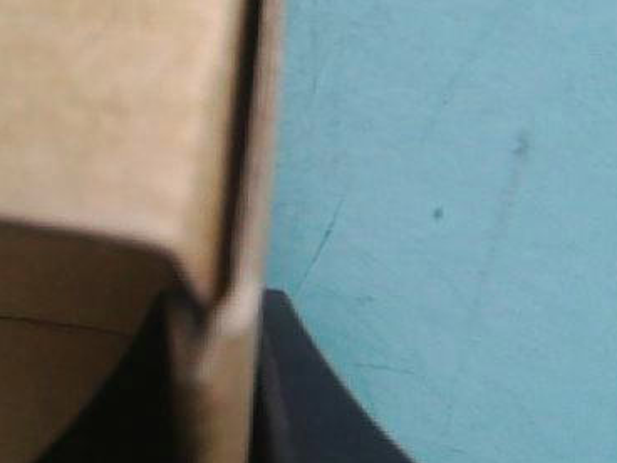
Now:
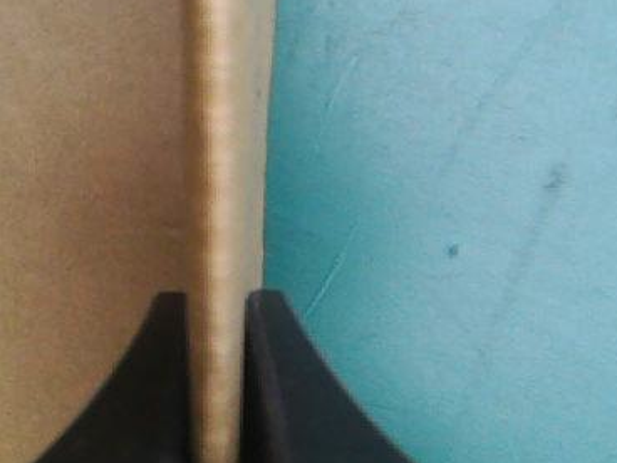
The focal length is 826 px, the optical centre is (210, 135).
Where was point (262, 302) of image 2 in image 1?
on the gripper
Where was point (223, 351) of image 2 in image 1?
moved
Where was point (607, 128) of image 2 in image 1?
[562, 99]
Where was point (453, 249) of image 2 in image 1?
[438, 212]
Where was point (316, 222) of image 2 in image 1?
[310, 192]
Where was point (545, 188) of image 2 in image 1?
[514, 154]
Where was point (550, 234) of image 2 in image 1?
[523, 194]
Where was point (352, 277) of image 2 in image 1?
[347, 243]
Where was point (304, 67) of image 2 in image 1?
[294, 56]
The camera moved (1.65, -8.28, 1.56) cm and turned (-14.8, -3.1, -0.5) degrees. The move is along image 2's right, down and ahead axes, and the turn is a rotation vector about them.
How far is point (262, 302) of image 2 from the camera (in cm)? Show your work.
In image 1: it moves with the camera, so can't triangulate
Estimated depth ~ 11.4 cm
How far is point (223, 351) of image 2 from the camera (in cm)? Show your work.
In image 1: it moved, so can't triangulate
Estimated depth ~ 9.5 cm
